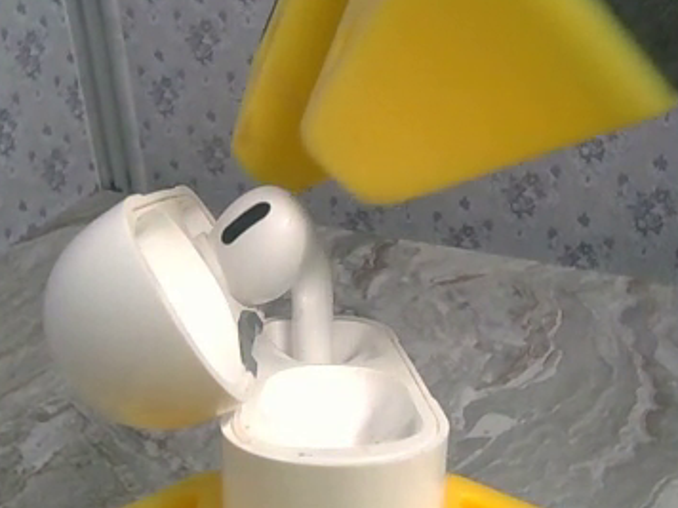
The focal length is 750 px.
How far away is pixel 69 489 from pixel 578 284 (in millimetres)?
432

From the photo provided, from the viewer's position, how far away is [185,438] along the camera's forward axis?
0.490 metres

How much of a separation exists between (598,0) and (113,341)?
5.8 centimetres

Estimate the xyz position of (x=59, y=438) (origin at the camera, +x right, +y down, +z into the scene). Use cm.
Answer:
(-18.5, 12.2, 49.0)

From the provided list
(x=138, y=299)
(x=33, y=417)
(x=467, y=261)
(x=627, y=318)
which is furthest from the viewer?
(x=467, y=261)

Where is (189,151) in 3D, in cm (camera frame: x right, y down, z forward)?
(-17.5, -12.0, 86.8)

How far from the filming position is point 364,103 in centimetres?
8.9

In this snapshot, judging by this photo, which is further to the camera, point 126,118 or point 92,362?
point 126,118

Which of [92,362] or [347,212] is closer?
[92,362]

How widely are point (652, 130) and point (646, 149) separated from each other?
18 mm

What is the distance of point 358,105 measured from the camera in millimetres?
90

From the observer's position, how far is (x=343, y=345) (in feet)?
0.316

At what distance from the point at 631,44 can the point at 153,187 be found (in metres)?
0.881

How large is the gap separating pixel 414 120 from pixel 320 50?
0.064 metres

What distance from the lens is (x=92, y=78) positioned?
2.745ft

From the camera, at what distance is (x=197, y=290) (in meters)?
0.069

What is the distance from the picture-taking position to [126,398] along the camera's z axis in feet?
0.211

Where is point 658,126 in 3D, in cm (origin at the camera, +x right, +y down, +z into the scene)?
(27.8, -11.1, 65.6)

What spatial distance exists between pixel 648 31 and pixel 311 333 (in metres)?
0.051

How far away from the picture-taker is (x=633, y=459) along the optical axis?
46.5cm

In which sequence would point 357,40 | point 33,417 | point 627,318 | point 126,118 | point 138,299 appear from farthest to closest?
point 126,118, point 627,318, point 33,417, point 357,40, point 138,299

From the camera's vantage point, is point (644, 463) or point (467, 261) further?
point (467, 261)

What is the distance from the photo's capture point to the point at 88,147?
86.7 centimetres
